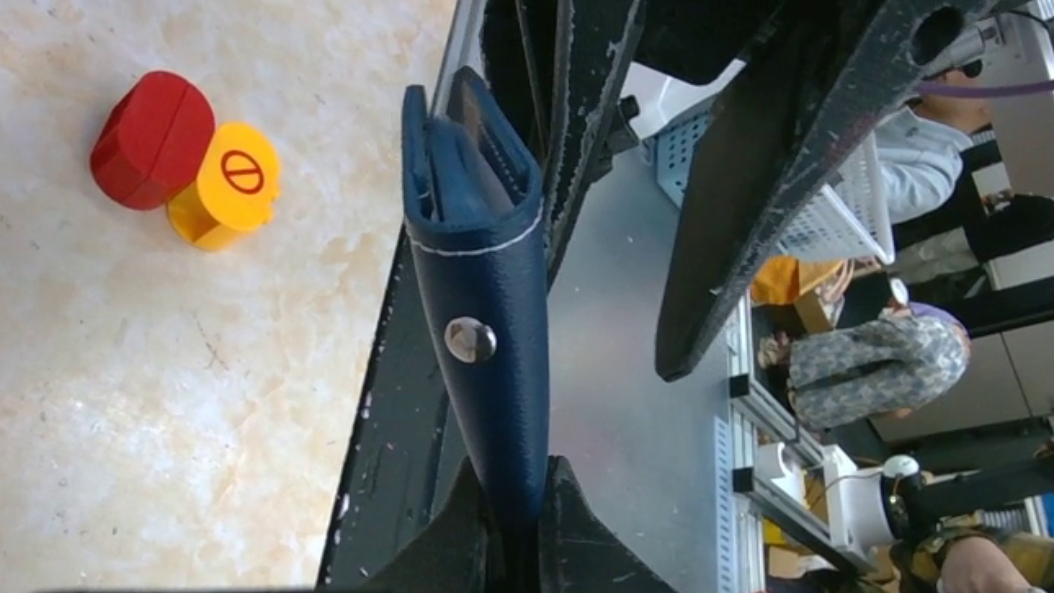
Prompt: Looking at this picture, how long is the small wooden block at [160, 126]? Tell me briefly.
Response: Roughly 0.069 m.

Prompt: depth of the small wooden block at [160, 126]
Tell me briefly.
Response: 0.333 m.

